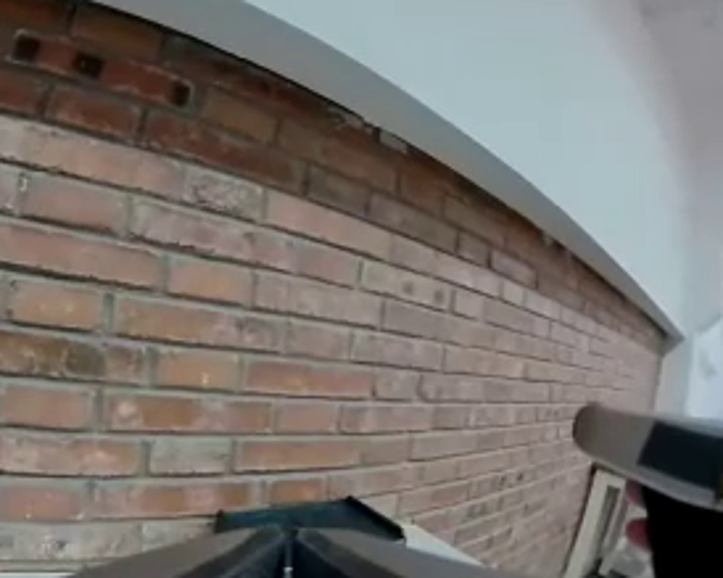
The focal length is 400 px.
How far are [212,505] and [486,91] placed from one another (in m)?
0.774

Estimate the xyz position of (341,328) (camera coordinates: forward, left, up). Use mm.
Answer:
(635, 31, -63)

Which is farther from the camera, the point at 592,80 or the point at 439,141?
the point at 592,80

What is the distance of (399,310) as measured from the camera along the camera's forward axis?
2.368 feet

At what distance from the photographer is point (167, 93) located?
454 mm

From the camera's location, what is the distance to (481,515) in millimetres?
947

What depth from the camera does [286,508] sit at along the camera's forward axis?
0.554m

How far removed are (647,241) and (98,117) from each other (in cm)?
164.5

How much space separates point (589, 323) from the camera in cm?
137.7

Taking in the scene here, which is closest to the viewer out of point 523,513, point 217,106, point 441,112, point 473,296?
point 217,106

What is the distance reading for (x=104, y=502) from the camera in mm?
384

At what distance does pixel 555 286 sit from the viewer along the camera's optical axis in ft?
3.812

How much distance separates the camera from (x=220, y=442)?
49.3cm

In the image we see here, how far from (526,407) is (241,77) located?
3.414 feet

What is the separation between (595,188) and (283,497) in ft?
3.253

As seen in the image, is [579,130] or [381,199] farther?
[579,130]

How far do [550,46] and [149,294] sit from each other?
925mm

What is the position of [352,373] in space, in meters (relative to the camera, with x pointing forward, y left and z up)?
(0.648, 0.013, -0.139)

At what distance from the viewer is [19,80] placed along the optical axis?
335 millimetres

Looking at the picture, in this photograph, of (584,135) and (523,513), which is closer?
(584,135)

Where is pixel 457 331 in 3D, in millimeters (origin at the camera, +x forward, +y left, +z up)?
(840, -204, -87)

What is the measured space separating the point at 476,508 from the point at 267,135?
96.1 cm

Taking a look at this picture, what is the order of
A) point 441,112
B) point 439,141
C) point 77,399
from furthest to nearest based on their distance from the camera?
point 439,141
point 441,112
point 77,399
